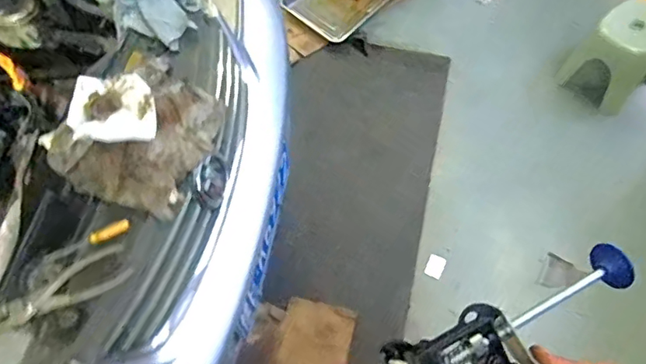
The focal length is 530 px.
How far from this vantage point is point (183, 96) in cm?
96.8

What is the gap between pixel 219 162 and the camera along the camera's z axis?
3.216 feet

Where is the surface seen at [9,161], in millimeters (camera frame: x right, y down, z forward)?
(-682, -46, 1163)

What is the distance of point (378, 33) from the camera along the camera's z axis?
2.134m

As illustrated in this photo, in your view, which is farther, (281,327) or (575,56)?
(575,56)

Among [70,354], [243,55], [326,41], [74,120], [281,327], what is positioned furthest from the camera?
[326,41]

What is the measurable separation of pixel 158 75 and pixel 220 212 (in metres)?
0.280

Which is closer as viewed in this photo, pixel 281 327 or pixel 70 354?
pixel 70 354

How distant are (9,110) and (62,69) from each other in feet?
0.845

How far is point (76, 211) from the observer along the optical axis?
86.5 cm

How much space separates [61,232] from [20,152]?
432 mm

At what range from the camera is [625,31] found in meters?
1.708

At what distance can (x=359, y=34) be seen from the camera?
6.753ft

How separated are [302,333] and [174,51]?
35.40 inches

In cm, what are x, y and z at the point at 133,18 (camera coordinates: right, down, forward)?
(-37.5, -32.5, 104.8)

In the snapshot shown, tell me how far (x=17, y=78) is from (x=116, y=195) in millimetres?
367

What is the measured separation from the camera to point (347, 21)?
2.211m

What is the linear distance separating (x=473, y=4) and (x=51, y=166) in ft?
6.350

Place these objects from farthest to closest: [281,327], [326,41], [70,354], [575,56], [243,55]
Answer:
[326,41] > [575,56] > [281,327] > [243,55] > [70,354]

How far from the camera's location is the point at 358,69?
2102 millimetres

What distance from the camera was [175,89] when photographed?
3.169 ft

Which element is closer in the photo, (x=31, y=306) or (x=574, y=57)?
(x=31, y=306)

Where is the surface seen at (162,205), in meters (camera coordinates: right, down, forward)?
(-0.267, 0.039, 0.884)
